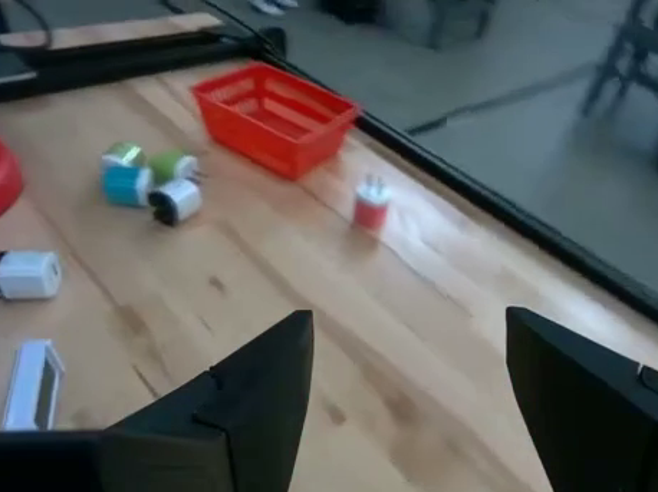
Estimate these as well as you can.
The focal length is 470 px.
To center on the white plug seen at <22, 271>, the arm must translate left.
The gripper's remaining advance to be level with the white plug seen at <22, 271> is 20.1 cm.
